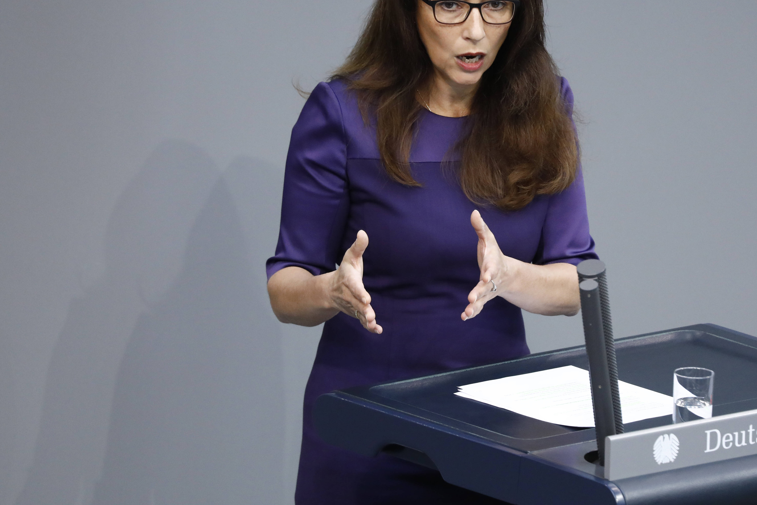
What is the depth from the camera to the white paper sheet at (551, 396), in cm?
962.0
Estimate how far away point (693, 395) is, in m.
9.480
